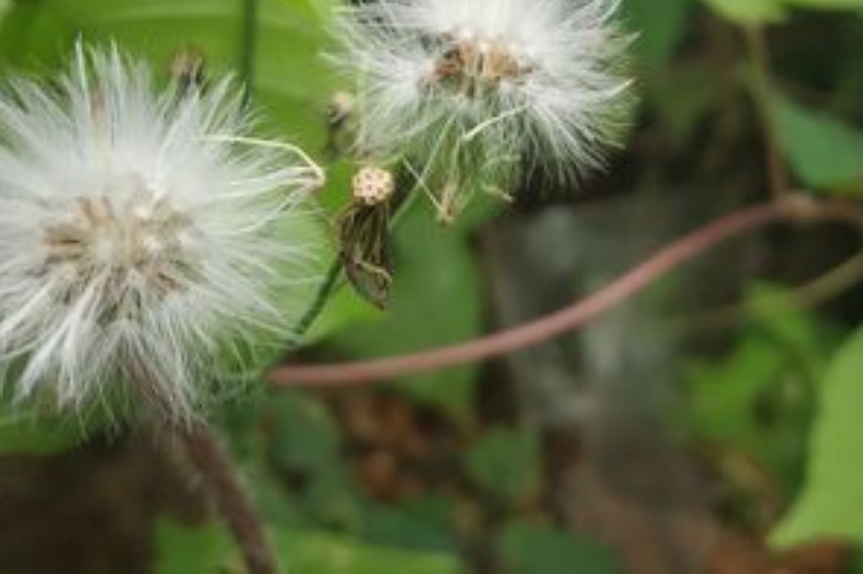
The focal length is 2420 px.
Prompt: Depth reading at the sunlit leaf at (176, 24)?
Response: 164 millimetres.

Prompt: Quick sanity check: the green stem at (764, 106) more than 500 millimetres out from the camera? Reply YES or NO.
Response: NO.

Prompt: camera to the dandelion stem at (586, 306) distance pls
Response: 190 millimetres.

